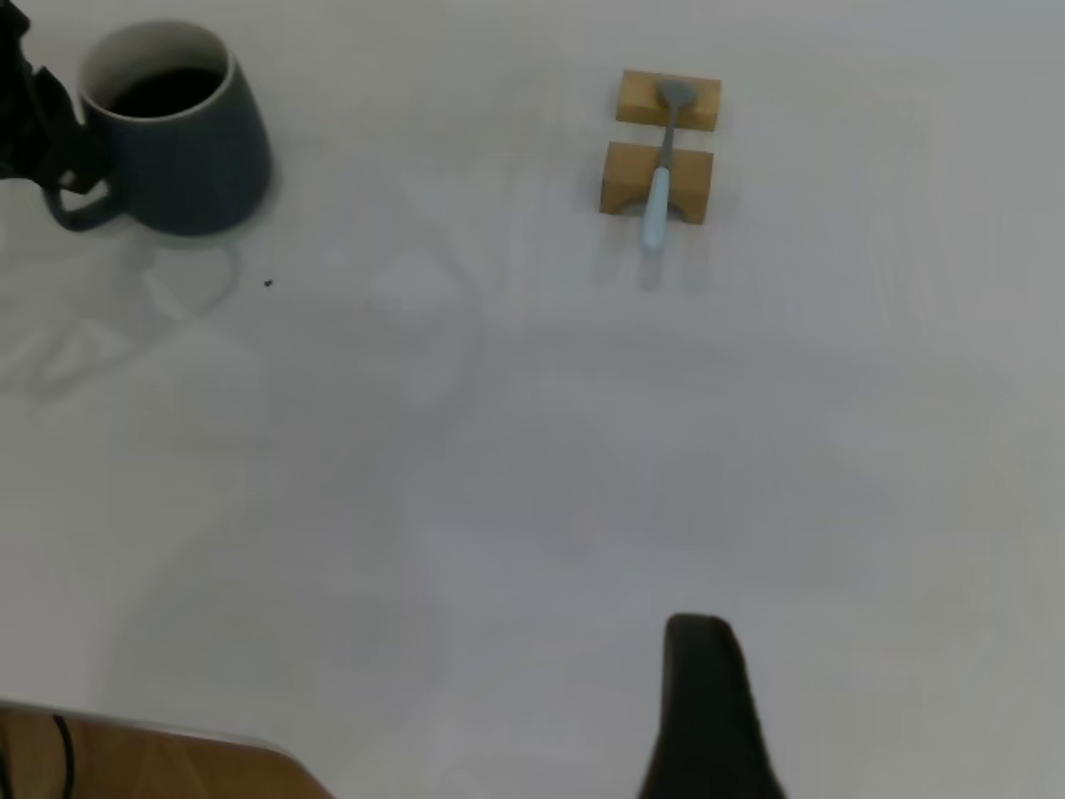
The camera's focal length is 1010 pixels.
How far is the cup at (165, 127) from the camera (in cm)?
50.8
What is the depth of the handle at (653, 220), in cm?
58.7
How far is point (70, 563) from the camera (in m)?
0.49
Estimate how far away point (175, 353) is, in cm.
54.3
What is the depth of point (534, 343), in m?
0.55
